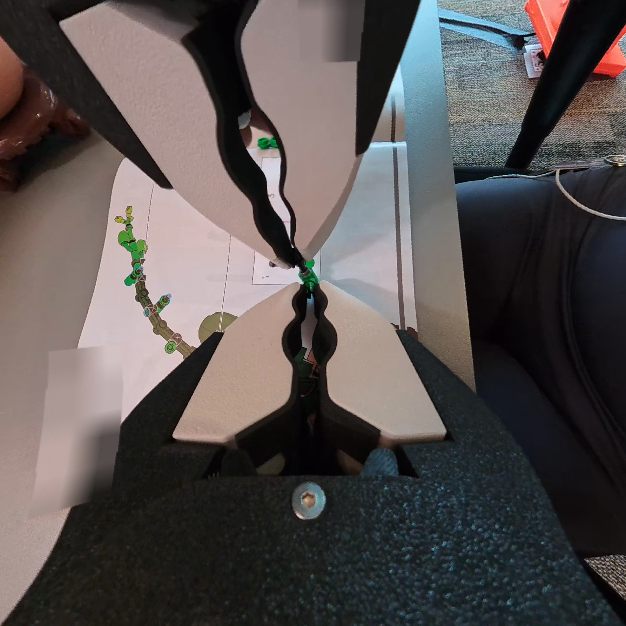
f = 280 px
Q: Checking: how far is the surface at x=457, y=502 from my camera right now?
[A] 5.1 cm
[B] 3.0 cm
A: A
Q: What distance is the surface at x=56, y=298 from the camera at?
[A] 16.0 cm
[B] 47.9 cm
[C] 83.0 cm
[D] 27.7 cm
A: A
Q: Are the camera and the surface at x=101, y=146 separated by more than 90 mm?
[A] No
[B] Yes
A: B
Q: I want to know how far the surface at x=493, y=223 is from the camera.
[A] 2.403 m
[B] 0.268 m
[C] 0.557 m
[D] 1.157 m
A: B
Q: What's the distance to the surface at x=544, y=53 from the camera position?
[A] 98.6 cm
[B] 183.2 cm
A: A
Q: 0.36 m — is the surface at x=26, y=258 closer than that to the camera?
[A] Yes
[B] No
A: A
